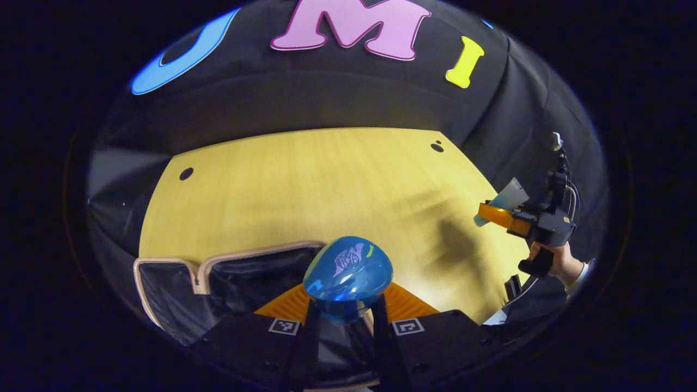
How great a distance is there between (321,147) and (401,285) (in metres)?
0.455

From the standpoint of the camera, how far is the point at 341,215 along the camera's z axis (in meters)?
0.366

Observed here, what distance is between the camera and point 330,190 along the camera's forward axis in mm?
403

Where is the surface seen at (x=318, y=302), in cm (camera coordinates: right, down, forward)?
(-2.0, 7.0, 8.7)

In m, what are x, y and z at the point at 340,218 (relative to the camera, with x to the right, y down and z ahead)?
(-0.025, 0.042, 0.361)

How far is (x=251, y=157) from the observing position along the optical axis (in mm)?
440

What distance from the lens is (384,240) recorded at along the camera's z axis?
0.341 meters

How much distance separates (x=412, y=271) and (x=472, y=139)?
83.4cm

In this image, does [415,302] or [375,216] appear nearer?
[415,302]

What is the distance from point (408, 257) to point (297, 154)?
0.411m

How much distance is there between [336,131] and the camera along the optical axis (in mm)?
561

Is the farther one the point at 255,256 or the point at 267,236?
the point at 267,236

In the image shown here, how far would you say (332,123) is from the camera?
1.693 ft

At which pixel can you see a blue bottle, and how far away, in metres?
[348,270], 0.090 metres

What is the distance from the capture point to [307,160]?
457 mm

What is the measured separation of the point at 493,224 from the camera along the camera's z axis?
0.402 meters

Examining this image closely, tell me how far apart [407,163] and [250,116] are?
48.8cm

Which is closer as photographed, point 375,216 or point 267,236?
point 267,236

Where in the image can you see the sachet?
(512, 194)
